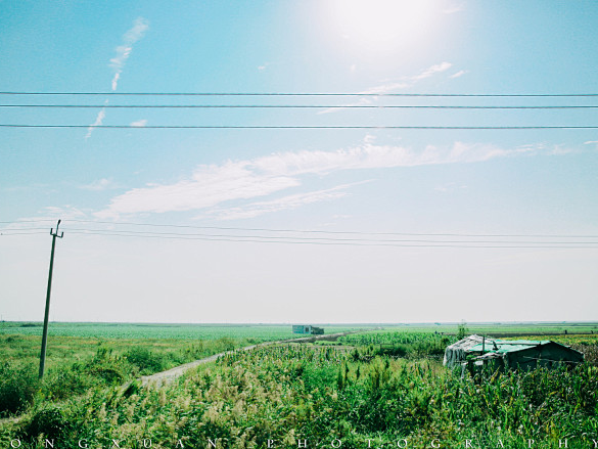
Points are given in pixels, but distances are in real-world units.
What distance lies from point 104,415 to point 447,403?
8591mm

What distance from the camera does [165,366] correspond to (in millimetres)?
28218

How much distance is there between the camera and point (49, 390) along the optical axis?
15.2 meters

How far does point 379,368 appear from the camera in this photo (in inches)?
452

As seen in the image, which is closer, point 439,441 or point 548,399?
point 439,441

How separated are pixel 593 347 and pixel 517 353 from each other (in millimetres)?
37420

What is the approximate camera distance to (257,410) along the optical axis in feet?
29.3

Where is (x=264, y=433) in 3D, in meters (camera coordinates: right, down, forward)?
(-0.79, 4.69, 8.22)

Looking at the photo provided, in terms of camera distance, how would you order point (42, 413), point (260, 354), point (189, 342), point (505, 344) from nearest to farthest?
point (42, 413) < point (505, 344) < point (260, 354) < point (189, 342)

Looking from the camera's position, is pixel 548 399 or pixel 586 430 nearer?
pixel 586 430

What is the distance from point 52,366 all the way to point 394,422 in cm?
2430

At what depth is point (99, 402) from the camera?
930 centimetres

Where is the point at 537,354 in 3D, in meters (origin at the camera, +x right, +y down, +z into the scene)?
(10.56, 5.81, 16.67)

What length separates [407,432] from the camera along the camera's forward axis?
9.12 metres

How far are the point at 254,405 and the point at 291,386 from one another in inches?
186

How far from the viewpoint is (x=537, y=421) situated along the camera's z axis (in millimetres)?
8770

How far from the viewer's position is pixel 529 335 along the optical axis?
64169 mm

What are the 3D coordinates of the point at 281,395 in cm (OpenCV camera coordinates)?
(-51, 496, 1063)

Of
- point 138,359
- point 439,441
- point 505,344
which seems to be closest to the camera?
point 439,441

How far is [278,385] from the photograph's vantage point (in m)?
12.6

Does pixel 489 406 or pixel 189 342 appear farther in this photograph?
pixel 189 342

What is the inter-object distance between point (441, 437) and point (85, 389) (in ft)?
53.3

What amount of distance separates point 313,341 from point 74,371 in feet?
187
